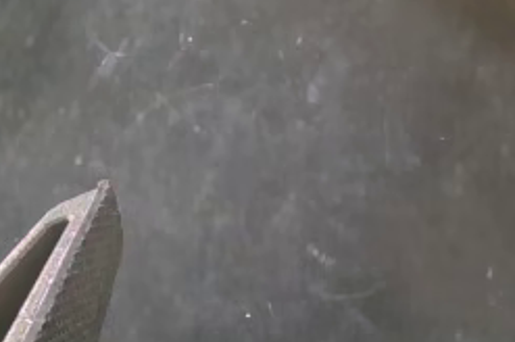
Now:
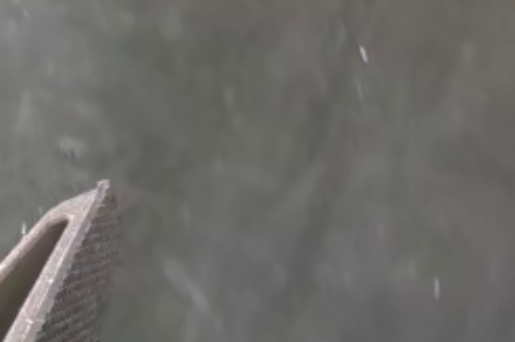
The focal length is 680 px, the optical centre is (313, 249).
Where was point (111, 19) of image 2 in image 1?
[398, 155]
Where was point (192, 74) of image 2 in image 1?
[462, 236]
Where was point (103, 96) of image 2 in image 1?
[366, 224]
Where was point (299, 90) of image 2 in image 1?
out of view
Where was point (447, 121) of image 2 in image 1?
out of view
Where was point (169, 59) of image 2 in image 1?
[443, 214]
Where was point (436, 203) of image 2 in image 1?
out of view
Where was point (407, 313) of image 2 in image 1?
out of view
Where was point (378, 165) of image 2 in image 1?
out of view
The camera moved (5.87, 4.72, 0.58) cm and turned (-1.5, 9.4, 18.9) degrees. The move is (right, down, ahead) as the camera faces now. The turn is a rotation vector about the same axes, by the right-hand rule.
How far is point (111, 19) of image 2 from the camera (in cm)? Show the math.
In image 1: (398, 155)
Lens distortion: small
With the camera's turn undone = (398, 155) rotated by (1.5, -9.4, -18.9) degrees = (250, 133)
Shift in x = 250 - 111 = 139 px
Pixels from centre = 250 - 313 = -63 px
Depth = (focal length × move right - pixels from centre × move ahead) / shift = (680 × 5.87 - (-63) × 0.58) / 139 = (3991.6 - (-36.54)) / 139 = 4028.14 / 139 = 29.0 cm
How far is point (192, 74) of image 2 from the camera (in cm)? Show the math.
In image 1: (462, 236)
Lens distortion: small
With the camera's turn undone = (462, 236) rotated by (1.5, -9.4, -18.9) degrees = (335, 190)
Shift in x = 335 - 192 = 143 px
Pixels from centre = 335 - 313 = 22 px
Depth = (focal length × move right - pixels from centre × move ahead) / shift = (680 × 5.87 - 22 × 0.58) / 143 = (3991.6 - 12.76) / 143 = 3978.84 / 143 = 27.8 cm
